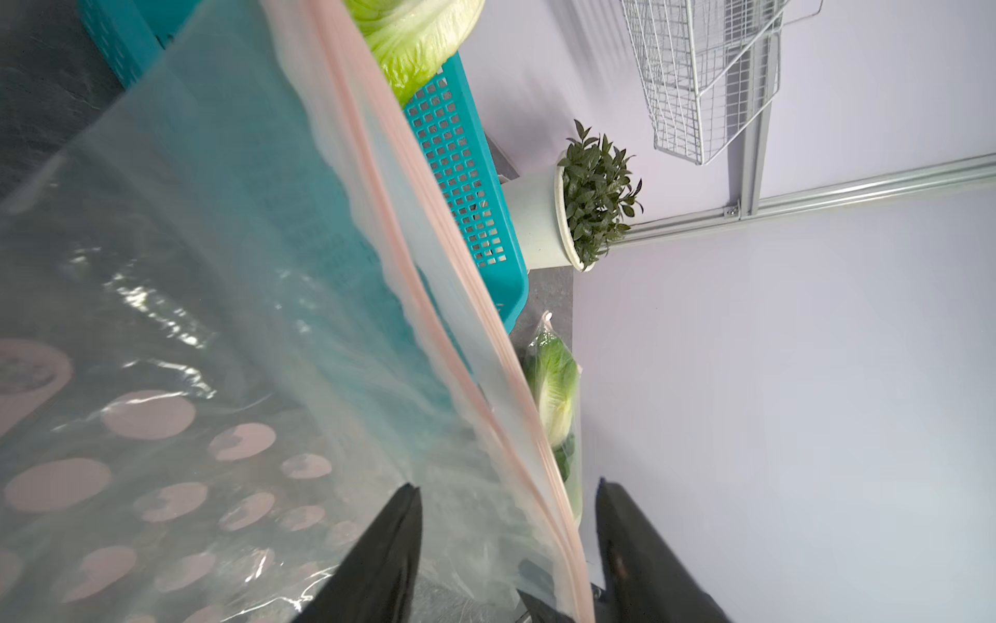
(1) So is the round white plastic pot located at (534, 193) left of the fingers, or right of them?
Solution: Right
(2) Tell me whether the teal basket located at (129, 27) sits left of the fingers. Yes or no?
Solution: Yes
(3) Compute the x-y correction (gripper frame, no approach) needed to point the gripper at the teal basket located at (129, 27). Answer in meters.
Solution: 0.149 meters left, 0.118 meters up
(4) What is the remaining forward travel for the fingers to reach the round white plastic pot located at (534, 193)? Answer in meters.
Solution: 0.437 meters
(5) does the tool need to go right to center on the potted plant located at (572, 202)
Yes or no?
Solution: Yes
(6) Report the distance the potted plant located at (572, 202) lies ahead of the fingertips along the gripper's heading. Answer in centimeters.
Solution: 41.3 centimeters
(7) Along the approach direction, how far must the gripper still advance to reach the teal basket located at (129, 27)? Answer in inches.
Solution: 4.3 inches
